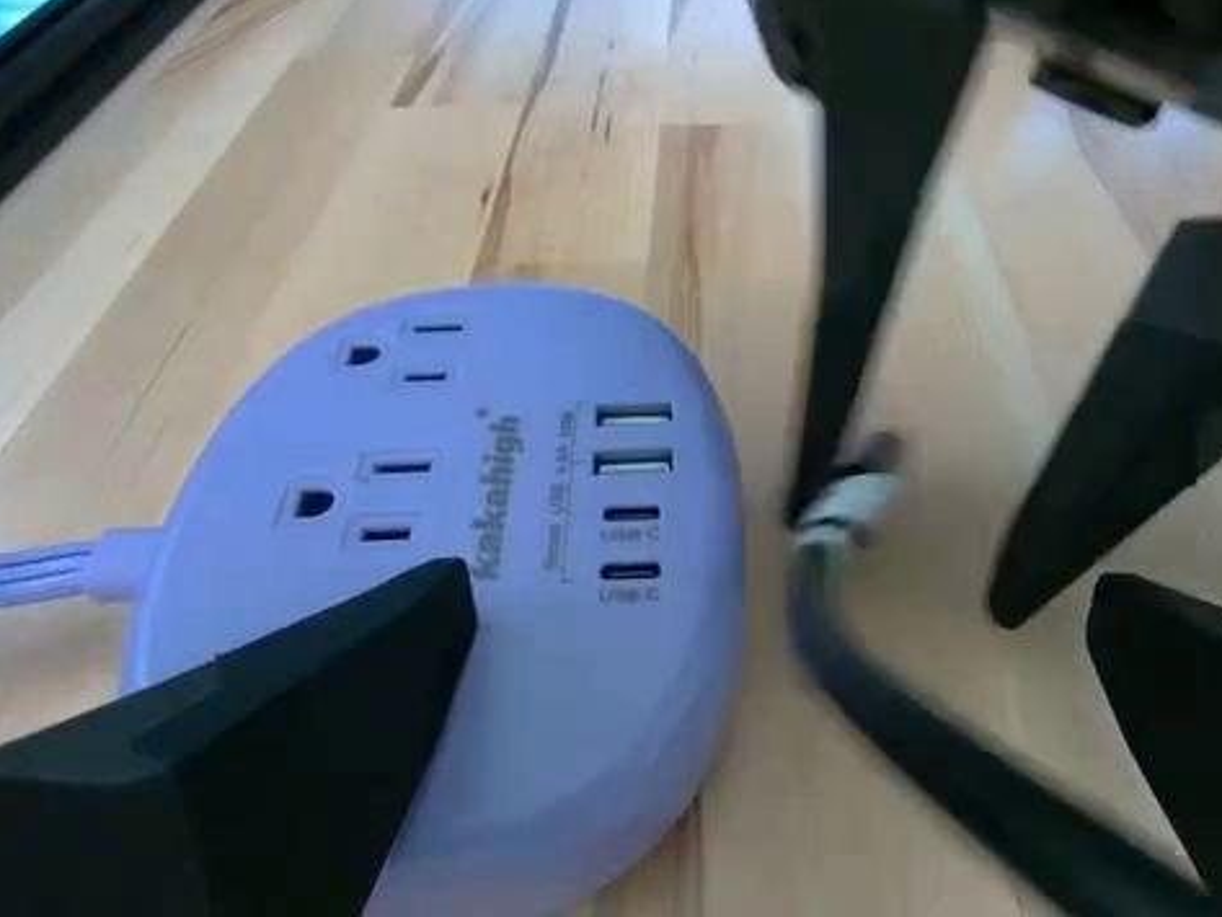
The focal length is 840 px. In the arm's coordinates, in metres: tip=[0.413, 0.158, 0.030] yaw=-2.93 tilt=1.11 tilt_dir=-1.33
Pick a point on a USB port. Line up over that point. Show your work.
USB port: at (623, 569)
Spot straight below the gripper: (786, 733)
Error right in the image ≈ -0.024 m
Error up in the image ≈ 0.014 m
Image right, in the arm's axes = (cos(yaw), sin(yaw)) = (cos(-2.93), sin(-2.93)) = (-0.978, -0.210)
Image up, in the arm's axes = (-sin(yaw), cos(yaw)) = (0.210, -0.978)
Move = error right × image right + error up × image up = -0.024 × (-0.978, -0.210) + 0.014 × (0.210, -0.978) = (0.026, -0.009) m
Goal = tip + move = (0.413, 0.158) + (0.026, -0.009) = (0.439, 0.149) m
Distance to move = √(0.026² + (-0.009)²) = 0.028 m
Lined up before moving (within 0.02 m)? 0.028 ≥ 0.02, so no
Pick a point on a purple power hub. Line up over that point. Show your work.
Purple power hub: at (417, 448)
Spot straight below the gripper: (786, 733)
Error right in the image ≈ -0.060 m
Error up in the image ≈ 0.038 m
Image right, in the arm's axes = (cos(yaw), sin(yaw)) = (cos(-2.93), sin(-2.93)) = (-0.978, -0.210)
Image up, in the arm's axes = (-sin(yaw), cos(yaw)) = (0.210, -0.978)
Move = error right × image right + error up × image up = -0.060 × (-0.978, -0.210) + 0.038 × (0.210, -0.978) = (0.067, -0.025) m
Goal = tip + move = (0.413, 0.158) + (0.067, -0.025) = (0.480, 0.133) m
Distance to move = √(0.067² + (-0.025)²) = 0.072 m
Lined up before moving (within 0.02 m)? 0.072 ≥ 0.02, so no
